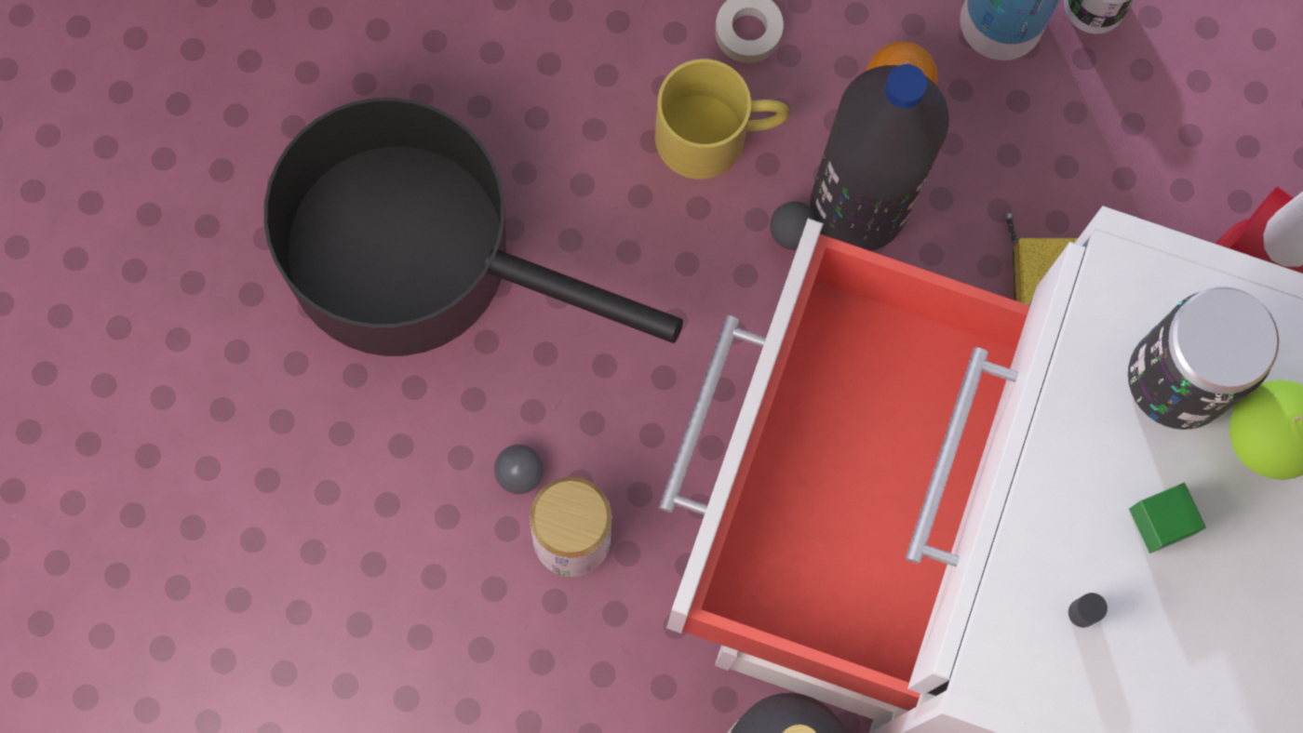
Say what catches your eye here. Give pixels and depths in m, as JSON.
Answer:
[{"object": "ball", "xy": [518, 469], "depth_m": 1.882}, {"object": "jar", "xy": [1203, 357], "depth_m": 1.387}]

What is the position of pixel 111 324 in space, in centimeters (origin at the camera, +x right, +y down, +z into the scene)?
(-47.1, -3.7, 194.5)

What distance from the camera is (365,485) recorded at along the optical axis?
1.919 m

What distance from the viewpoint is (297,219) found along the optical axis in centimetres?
196.6

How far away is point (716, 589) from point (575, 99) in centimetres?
50.2

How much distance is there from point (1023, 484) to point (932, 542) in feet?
0.919

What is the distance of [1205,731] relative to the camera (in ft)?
4.762

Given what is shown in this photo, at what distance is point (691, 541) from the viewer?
191.5 centimetres

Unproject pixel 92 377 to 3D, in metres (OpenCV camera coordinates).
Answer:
(-0.484, 0.009, 1.934)

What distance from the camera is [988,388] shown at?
1.787 metres

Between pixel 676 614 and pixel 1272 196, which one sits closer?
pixel 676 614

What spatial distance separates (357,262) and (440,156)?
0.121 metres

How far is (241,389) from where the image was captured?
6.348 feet

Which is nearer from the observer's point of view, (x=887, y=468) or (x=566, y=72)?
(x=887, y=468)

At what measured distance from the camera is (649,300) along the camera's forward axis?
6.437ft

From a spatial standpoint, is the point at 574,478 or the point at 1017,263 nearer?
the point at 574,478

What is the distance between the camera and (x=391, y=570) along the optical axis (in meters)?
1.903

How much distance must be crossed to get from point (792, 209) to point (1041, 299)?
0.389m
